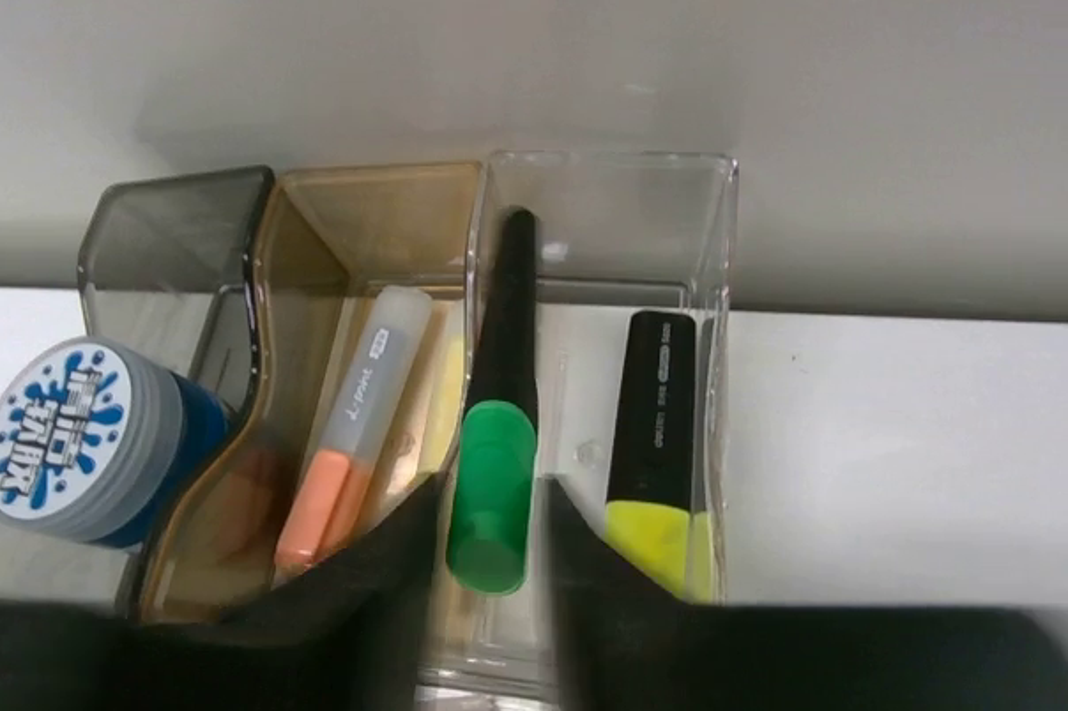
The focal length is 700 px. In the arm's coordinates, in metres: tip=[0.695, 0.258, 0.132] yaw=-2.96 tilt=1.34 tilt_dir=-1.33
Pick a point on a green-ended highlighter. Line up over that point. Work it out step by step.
Green-ended highlighter: at (506, 372)
Going straight down, the gripper lands at: (490, 490)
Gap right in the picture ≈ 0.005 m
Gap up in the picture ≈ 0.025 m
Picture right, in the arm's axes = (cos(yaw), sin(yaw)) = (cos(-2.96), sin(-2.96)) = (-0.984, -0.181)
Picture up, in the arm's axes = (-sin(yaw), cos(yaw)) = (0.181, -0.984)
Move = gap right × picture right + gap up × picture up = 0.005 × (-0.984, -0.181) + 0.025 × (0.181, -0.984) = (0.000, -0.026) m
New position = tip + move = (0.695, 0.258) + (0.000, -0.026) = (0.695, 0.232) m
Length of the move = √(0.000² + (-0.026)²) = 0.026 m
Lined up before the move (within 0.02 m)? 0.026 ≥ 0.02, so no
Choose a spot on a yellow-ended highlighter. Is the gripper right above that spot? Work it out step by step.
Yellow-ended highlighter: at (655, 443)
Going straight down, the gripper lands at: (490, 490)
Gap right in the picture ≈ 0.034 m
Gap up in the picture ≈ 0.041 m
Picture right, in the arm's axes = (cos(yaw), sin(yaw)) = (cos(-2.96), sin(-2.96)) = (-0.984, -0.181)
Picture up, in the arm's axes = (-sin(yaw), cos(yaw)) = (0.181, -0.984)
Move = gap right × picture right + gap up × picture up = 0.034 × (-0.984, -0.181) + 0.041 × (0.181, -0.984) = (-0.026, -0.046) m
New position = tip + move = (0.695, 0.258) + (-0.026, -0.046) = (0.669, 0.212) m
Length of the move = √((-0.026)² + (-0.046)²) = 0.053 m
Lined up (within 0.02 m)? 0.053 ≥ 0.02, so no
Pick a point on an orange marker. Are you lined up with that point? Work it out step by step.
Orange marker: at (352, 451)
Going straight down, the gripper lands at: (490, 490)
Gap right in the picture ≈ -0.074 m
Gap up in the picture ≈ 0.046 m
Picture right, in the arm's axes = (cos(yaw), sin(yaw)) = (cos(-2.96), sin(-2.96)) = (-0.984, -0.181)
Picture up, in the arm's axes = (-sin(yaw), cos(yaw)) = (0.181, -0.984)
Move = gap right × picture right + gap up × picture up = -0.074 × (-0.984, -0.181) + 0.046 × (0.181, -0.984) = (0.081, -0.032) m
New position = tip + move = (0.695, 0.258) + (0.081, -0.032) = (0.776, 0.226) m
Length of the move = √(0.081² + (-0.032)²) = 0.087 m
Lined up (within 0.02 m)? 0.087 ≥ 0.02, so no
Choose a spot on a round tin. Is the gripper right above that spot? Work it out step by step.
Round tin: at (68, 443)
Going straight down, the gripper lands at: (490, 490)
Gap right in the picture ≈ -0.141 m
Gap up in the picture ≈ 0.032 m
Picture right, in the arm's axes = (cos(yaw), sin(yaw)) = (cos(-2.96), sin(-2.96)) = (-0.984, -0.181)
Picture up, in the arm's axes = (-sin(yaw), cos(yaw)) = (0.181, -0.984)
Move = gap right × picture right + gap up × picture up = -0.141 × (-0.984, -0.181) + 0.032 × (0.181, -0.984) = (0.145, -0.006) m
New position = tip + move = (0.695, 0.258) + (0.145, -0.006) = (0.840, 0.252) m
Length of the move = √(0.145² + (-0.006)²) = 0.145 m
Lined up (within 0.02 m)? 0.145 ≥ 0.02, so no
